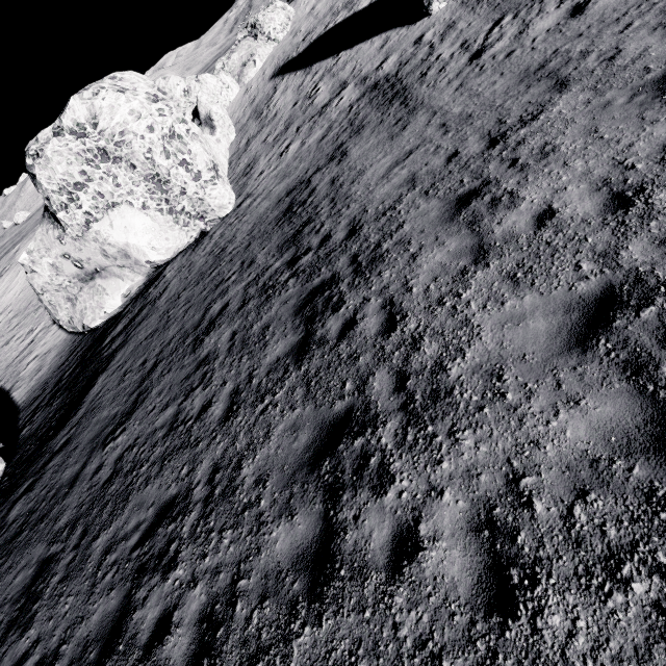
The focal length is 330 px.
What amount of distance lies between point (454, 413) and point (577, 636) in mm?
2340

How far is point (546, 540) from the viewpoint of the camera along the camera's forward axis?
331 centimetres

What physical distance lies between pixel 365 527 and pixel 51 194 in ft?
61.4

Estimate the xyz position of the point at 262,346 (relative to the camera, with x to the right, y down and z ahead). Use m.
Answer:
(-1.77, 0.33, 8.41)

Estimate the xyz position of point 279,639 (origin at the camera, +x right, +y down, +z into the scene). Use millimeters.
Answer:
(-654, 3739, 4062)

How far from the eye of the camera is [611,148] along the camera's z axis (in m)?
6.13

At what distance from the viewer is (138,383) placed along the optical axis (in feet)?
37.7

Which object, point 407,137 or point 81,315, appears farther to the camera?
point 81,315

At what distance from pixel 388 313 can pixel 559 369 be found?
307 cm

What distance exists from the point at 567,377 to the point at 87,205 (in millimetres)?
18604

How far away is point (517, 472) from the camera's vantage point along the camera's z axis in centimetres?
379

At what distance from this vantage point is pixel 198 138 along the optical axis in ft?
52.8

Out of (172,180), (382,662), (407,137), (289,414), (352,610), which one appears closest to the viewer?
(382,662)

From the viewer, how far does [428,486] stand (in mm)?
4219

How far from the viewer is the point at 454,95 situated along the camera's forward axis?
11.4m

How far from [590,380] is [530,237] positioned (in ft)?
9.63

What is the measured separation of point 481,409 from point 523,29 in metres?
14.6

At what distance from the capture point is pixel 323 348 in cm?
705

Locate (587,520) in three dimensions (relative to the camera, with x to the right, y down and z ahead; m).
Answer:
(2.48, 1.83, 3.25)

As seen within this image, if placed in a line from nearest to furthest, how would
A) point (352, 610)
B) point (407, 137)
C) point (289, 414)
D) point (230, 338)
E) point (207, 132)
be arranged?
point (352, 610), point (289, 414), point (230, 338), point (407, 137), point (207, 132)

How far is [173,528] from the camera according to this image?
6.22 meters

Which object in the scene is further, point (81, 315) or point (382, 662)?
point (81, 315)

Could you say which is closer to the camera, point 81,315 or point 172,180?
point 172,180
